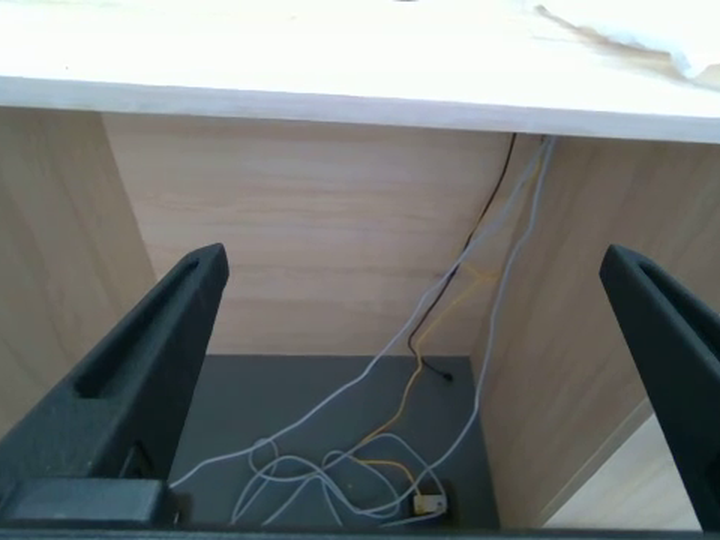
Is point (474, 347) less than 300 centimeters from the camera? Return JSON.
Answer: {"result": true}
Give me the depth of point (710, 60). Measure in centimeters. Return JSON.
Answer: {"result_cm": 30.0}
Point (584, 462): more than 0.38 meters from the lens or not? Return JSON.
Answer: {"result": true}
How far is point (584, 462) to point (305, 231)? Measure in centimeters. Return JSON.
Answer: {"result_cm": 61.3}
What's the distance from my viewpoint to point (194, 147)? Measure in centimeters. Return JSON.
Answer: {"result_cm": 85.0}
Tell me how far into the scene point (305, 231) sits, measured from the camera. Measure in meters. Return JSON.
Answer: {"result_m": 0.976}
